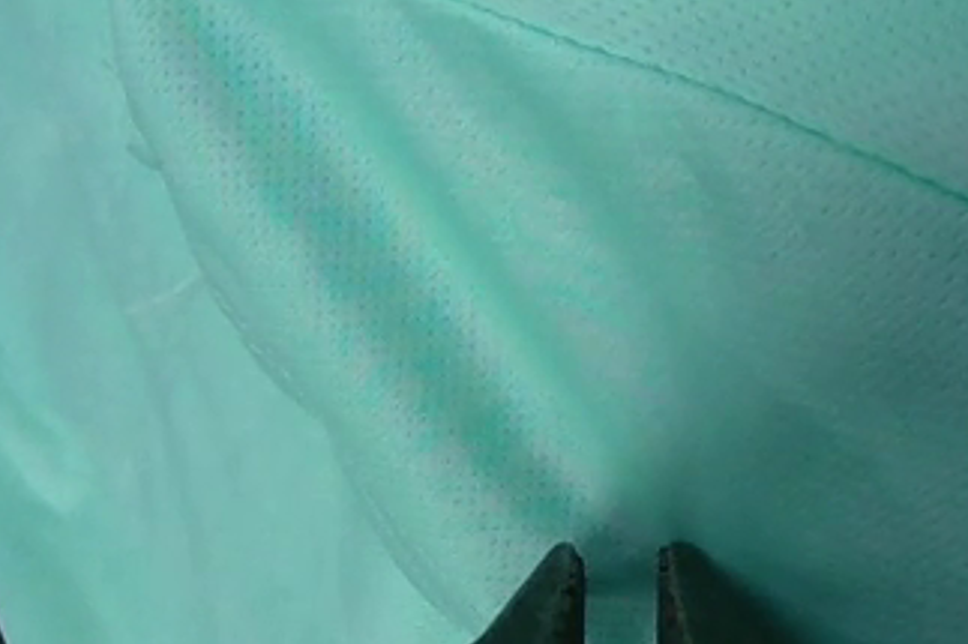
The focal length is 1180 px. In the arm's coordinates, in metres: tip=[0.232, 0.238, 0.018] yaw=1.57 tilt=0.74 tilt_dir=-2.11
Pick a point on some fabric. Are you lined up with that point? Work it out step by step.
Fabric: at (960, 157)
Where the gripper would land if lowered vertically: (619, 569)
Offset right in the picture ≈ 0.038 m
Offset up in the picture ≈ 0.061 m
Picture right, in the arm's axes = (cos(yaw), sin(yaw)) = (cos(1.57), sin(1.57)) = (0.001, 1.000)
Picture up, in the arm's axes = (-sin(yaw), cos(yaw)) = (-1.000, 0.001)
Move = offset right × picture right + offset up × picture up = 0.038 × (0.001, 1.000) + 0.061 × (-1.000, 0.001) = (-0.061, 0.038) m
Target = tip + move = (0.232, 0.238) + (-0.061, 0.038) = (0.171, 0.276) m
Length of the move = √((-0.061)² + 0.038²) = 0.072 m
Lined up (within 0.02 m)? 0.072 ≥ 0.02, so no
